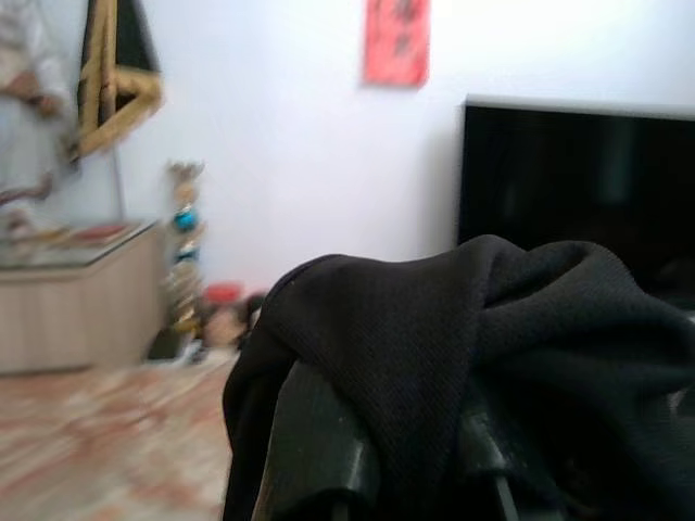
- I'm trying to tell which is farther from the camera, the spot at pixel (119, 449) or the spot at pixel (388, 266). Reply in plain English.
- Farther: the spot at pixel (119, 449)
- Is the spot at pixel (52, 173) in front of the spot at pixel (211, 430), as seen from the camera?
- nope
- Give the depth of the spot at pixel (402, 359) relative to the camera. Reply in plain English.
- Its depth is about 0.063 m.
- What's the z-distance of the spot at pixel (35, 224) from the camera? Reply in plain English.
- Estimated at 0.915 m.
